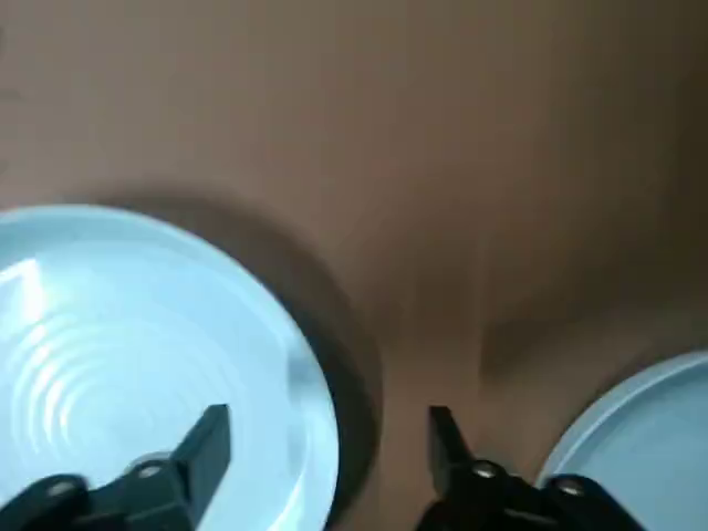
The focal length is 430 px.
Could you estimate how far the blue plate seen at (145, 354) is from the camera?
approx. 0.17 metres

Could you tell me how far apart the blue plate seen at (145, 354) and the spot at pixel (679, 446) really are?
approx. 0.23 metres

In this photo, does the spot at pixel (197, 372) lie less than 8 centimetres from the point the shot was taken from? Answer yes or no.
no

